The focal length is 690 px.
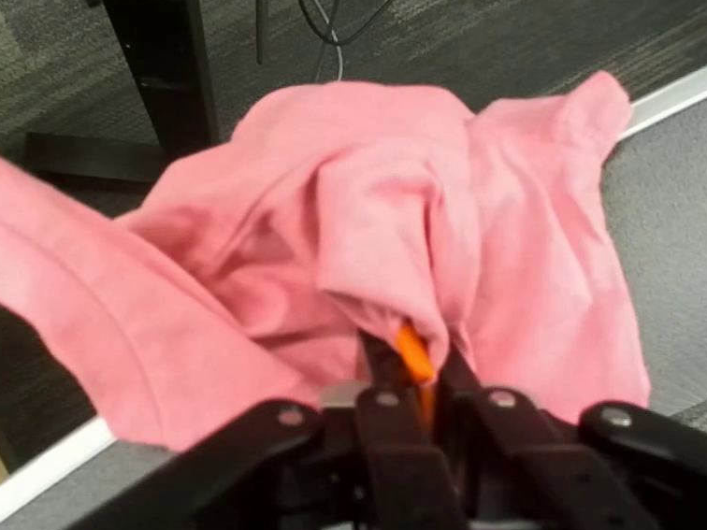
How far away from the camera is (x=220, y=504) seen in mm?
96

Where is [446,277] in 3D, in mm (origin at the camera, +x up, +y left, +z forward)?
(-3, -21, 157)

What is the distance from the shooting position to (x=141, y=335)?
0.152 metres

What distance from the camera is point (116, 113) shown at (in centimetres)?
127.9

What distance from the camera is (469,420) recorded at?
5.06 inches

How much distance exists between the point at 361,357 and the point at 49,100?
4.245ft

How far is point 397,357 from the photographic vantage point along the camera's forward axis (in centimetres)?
15.1

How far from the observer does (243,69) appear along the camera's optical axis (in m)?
1.317

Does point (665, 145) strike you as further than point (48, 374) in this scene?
No

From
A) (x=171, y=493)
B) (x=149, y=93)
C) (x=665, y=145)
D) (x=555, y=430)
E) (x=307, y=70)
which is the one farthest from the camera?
(x=307, y=70)

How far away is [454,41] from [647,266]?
1246 millimetres

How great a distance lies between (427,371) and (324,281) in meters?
0.029

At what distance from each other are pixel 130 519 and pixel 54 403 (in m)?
1.214

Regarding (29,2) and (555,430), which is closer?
(555,430)

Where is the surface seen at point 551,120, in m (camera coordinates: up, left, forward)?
(0.035, -0.048, 0.174)

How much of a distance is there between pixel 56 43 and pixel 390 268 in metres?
1.337

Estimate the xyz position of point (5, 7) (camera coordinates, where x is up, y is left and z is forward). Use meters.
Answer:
(0.499, 0.671, 1.272)

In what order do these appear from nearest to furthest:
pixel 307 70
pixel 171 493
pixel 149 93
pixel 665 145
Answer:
pixel 171 493
pixel 665 145
pixel 149 93
pixel 307 70

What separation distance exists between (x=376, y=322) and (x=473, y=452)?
3.8 centimetres

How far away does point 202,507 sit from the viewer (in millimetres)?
94

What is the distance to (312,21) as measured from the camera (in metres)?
1.345

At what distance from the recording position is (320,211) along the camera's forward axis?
158mm

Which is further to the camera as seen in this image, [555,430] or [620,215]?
[620,215]
